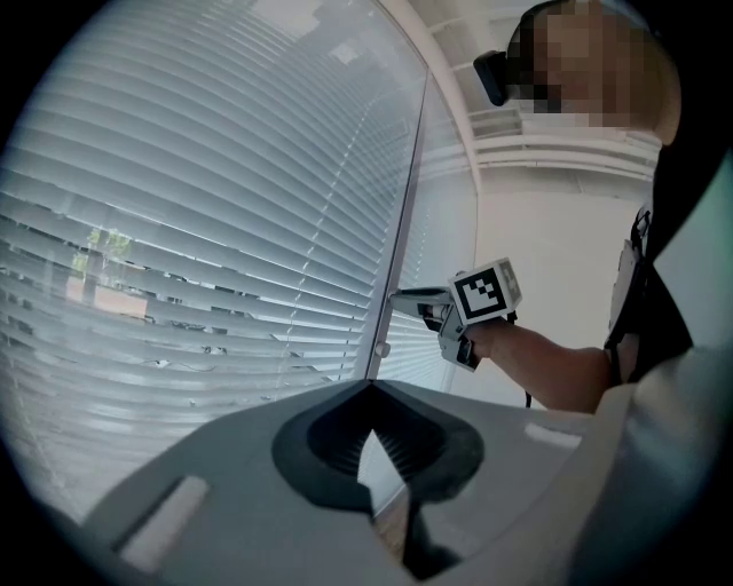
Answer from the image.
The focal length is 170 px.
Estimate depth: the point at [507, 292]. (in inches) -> approx. 6.7 in
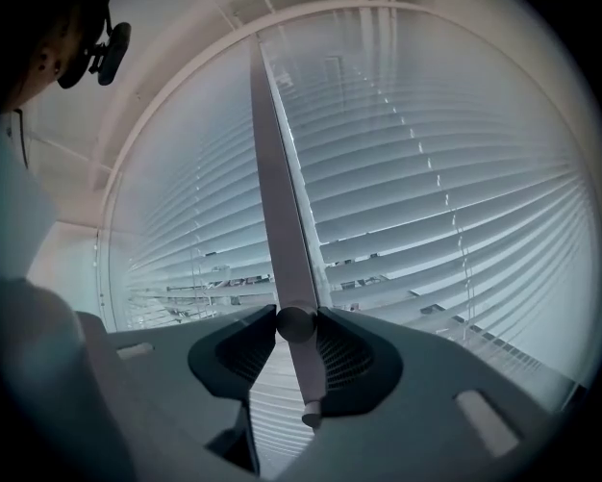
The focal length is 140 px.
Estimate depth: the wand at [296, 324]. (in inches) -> approx. 3.8 in
